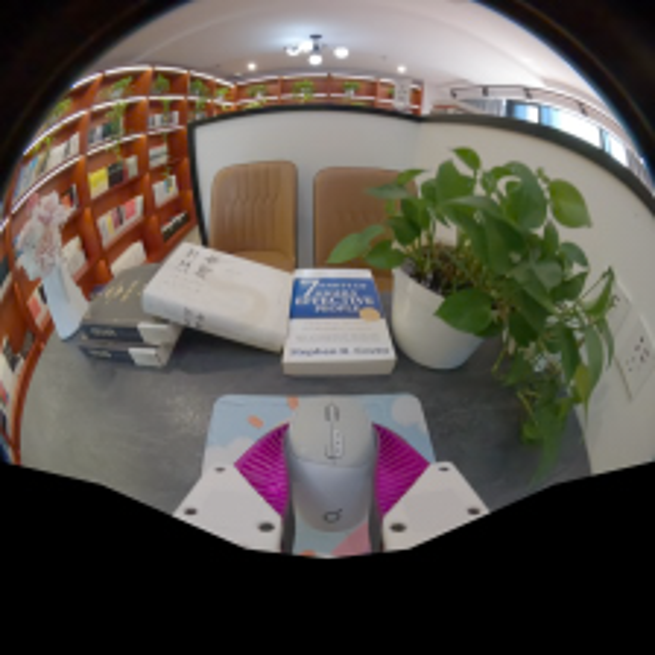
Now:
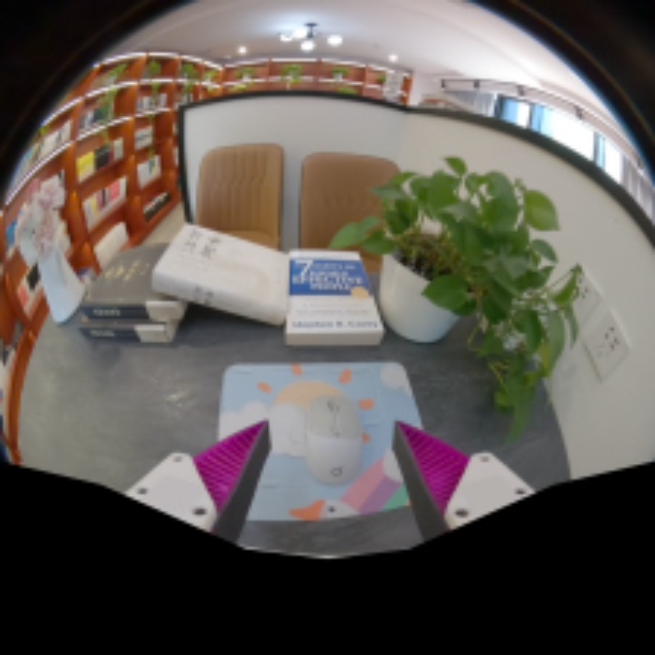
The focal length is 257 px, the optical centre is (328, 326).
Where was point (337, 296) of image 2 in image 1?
[343, 319]
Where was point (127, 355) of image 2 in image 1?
[121, 377]
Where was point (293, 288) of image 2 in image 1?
[295, 310]
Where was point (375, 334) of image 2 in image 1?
[386, 362]
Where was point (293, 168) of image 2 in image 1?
[306, 184]
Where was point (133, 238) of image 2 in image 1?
[150, 257]
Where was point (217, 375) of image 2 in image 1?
[208, 405]
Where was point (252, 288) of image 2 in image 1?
[248, 310]
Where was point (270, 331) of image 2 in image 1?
[268, 359]
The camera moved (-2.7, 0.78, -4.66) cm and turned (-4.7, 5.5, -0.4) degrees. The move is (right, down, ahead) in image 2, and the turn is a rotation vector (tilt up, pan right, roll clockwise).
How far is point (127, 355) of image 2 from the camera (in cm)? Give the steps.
Match in image 1: (121, 377)
Lens distortion: too large to triangulate
Estimated depth ≈ 31.6 cm
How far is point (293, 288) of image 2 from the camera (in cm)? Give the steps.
Match in image 1: (295, 310)
Lens distortion: small
With the camera's turn undone = (295, 310) rotated by (4.7, -5.5, 0.4) degrees = (269, 288)
Shift in x = 269 - 293 = -24 px
Pixels from centre = 269 - 328 = -59 px
Depth = (focal length · move right - pixels from centre · move ahead) / shift = (257 · (-2.7) - (-59) · (-4.66)) / (-24) = (-693.9 - 274.94) / (-24) = -968.84 / (-24) = 40.4 cm
